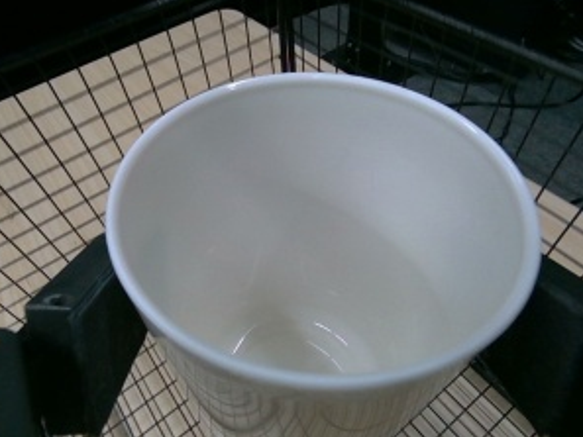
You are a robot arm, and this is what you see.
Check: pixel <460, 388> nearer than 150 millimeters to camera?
No.
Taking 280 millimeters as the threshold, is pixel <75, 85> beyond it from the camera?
Yes.
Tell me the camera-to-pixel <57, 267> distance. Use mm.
285 millimeters.
